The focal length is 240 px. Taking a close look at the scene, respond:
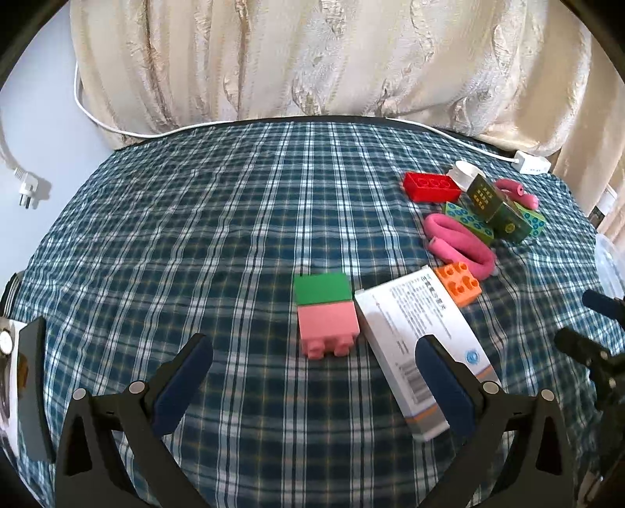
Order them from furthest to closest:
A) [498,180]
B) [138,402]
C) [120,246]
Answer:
[498,180], [120,246], [138,402]

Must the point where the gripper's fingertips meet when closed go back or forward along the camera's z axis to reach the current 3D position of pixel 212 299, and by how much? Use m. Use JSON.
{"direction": "forward", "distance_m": 0.038}

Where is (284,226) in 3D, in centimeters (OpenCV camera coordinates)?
(-2.6, -3.6, 21.6)

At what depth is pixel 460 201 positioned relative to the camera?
0.253 meters

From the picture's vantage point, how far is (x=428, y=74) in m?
0.310

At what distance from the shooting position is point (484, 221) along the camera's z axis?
0.209 m

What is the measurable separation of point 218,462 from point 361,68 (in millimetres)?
549

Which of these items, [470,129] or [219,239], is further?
[470,129]

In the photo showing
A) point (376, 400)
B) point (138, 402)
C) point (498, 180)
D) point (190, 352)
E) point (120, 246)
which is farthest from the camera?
point (498, 180)

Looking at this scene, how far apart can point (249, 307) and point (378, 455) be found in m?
0.131

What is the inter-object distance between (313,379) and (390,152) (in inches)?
12.61

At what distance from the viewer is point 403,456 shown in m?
0.102

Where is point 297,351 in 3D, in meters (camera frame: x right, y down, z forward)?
(-0.010, 0.055, 0.147)

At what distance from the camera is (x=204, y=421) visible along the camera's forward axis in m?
0.114

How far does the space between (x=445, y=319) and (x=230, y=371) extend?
141 millimetres

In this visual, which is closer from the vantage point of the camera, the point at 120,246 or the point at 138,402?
the point at 138,402

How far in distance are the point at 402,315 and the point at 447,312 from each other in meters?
0.032

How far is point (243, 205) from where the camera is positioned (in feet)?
0.773

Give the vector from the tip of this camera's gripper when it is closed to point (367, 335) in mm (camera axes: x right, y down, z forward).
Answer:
(34, 10, 15)

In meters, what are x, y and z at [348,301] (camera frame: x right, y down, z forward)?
(0.020, 0.020, 0.135)

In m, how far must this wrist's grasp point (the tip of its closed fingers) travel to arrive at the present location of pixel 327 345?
0.013

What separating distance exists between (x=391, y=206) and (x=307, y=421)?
0.682 feet

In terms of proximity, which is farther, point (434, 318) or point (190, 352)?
point (434, 318)

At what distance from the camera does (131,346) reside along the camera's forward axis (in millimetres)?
139

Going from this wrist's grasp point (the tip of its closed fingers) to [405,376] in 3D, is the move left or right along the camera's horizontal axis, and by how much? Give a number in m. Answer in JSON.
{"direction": "right", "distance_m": 0.051}

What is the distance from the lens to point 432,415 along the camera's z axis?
0.101m

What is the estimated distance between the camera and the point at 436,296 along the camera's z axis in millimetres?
147
